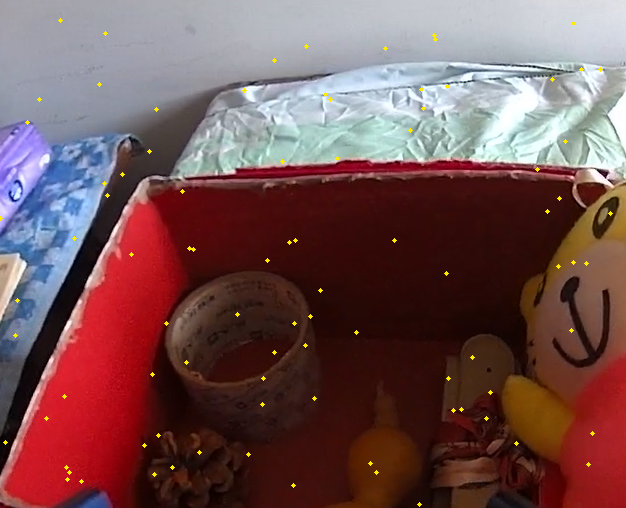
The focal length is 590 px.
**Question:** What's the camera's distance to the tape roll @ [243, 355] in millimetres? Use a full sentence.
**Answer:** The camera is separated from the tape roll @ [243, 355] by 378 mm.

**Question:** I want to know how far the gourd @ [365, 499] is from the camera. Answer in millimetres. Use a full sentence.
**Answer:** The gourd @ [365, 499] is at a depth of 262 mm.

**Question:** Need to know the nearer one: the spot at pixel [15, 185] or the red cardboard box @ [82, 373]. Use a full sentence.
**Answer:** For the spot at pixel [15, 185] versus the red cardboard box @ [82, 373], closer to the camera is the red cardboard box @ [82, 373].

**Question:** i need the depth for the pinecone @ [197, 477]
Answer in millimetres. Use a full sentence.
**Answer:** From the lens, the pinecone @ [197, 477] is about 277 mm away.

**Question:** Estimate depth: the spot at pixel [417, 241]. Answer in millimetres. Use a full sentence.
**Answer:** The spot at pixel [417, 241] has a depth from the camera of 309 mm.

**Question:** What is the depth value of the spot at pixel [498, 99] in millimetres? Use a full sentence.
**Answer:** From the lens, the spot at pixel [498, 99] is about 568 mm away.

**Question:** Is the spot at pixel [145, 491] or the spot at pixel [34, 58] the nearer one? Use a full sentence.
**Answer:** Comparing how far the spot at pixel [145, 491] and the spot at pixel [34, 58] are from the camera, the nearer is the spot at pixel [145, 491].

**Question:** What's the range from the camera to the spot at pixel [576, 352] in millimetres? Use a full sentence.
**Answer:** Measured from the camera, the spot at pixel [576, 352] is 221 mm away.

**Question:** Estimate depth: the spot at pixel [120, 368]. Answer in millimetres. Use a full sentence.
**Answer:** In this image, the depth of the spot at pixel [120, 368] is roughly 279 mm.

